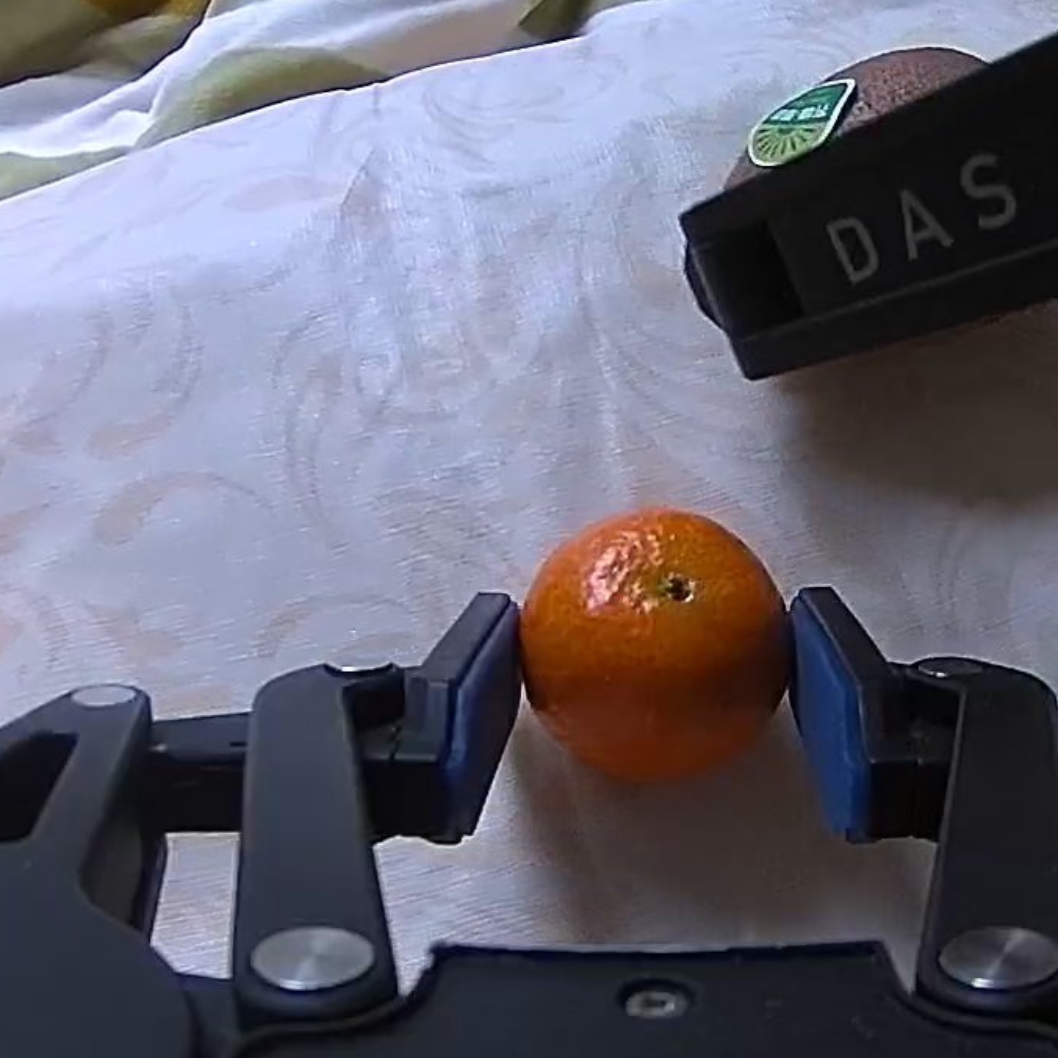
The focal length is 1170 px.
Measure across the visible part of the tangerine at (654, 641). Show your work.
Actual span ~ 3.4 cm
Opposite edges: (638, 510), (671, 778)
Span in pixels = sqrt((671 - 638)**2 + (778 - 510)**2) = 270 px
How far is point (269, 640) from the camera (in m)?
0.170
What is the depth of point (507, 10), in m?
0.476
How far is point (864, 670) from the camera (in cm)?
11.3
